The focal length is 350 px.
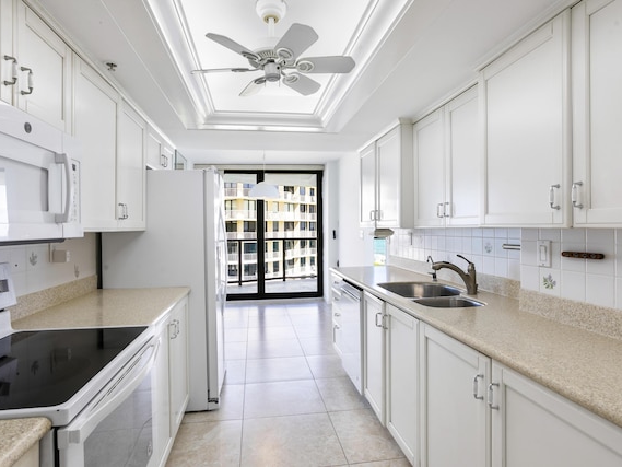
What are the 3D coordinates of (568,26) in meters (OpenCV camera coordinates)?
(1.00, -0.80, 1.36)

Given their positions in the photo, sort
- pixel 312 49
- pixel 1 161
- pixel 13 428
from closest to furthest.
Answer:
1. pixel 13 428
2. pixel 1 161
3. pixel 312 49

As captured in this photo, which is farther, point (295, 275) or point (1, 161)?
point (295, 275)

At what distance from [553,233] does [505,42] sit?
951 mm

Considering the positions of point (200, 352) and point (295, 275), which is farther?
point (295, 275)

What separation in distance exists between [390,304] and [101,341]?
1529 mm

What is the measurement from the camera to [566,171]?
1359mm

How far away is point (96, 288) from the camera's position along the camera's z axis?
2.64 meters

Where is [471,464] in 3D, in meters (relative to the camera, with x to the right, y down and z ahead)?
(0.64, 0.91, 1.38)

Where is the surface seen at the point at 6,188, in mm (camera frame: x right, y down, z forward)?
(-997, -146, 1131)

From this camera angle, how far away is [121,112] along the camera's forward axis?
7.65ft

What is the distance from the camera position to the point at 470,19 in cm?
155

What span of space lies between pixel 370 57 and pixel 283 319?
3.84 metres

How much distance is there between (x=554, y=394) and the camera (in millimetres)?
1016

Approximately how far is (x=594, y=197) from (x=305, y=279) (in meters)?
5.56

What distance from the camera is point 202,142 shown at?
3904 millimetres

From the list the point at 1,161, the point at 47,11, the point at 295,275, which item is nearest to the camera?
the point at 1,161

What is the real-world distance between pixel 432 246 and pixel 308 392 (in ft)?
5.30

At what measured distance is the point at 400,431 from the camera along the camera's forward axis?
2008 millimetres

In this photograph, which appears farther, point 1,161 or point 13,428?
point 1,161

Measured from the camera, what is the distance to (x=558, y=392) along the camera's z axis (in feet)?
3.23

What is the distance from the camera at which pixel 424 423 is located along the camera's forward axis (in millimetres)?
1724

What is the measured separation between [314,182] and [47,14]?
5156 mm
